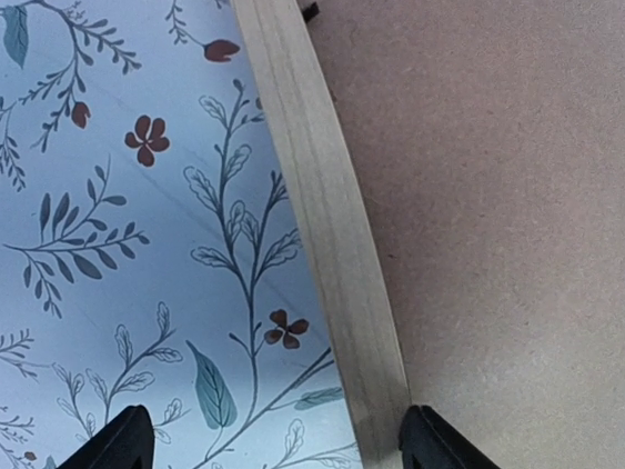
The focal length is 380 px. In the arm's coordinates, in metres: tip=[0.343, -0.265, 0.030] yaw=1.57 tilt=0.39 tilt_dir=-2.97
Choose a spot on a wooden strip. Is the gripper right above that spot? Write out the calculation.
Wooden strip: at (308, 137)
Where the gripper would land: (284, 383)
Error right in the image: about 0.007 m
Error up in the image: about 0.077 m
Image right, in the arm's axes = (cos(yaw), sin(yaw)) = (cos(1.57), sin(1.57)) = (0.001, 1.000)
Image up, in the arm's axes = (-sin(yaw), cos(yaw)) = (-1.000, 0.001)
Move = error right * image right + error up * image up = 0.007 * (0.001, 1.000) + 0.077 * (-1.000, 0.001) = (-0.077, 0.007) m
New position = tip + move = (0.343, -0.265) + (-0.077, 0.007) = (0.266, -0.258) m
Length of the move = sqrt((-0.077)^2 + 0.007^2) = 0.077 m
Lined up (within 0.02 m)? 0.077 >= 0.02, so no
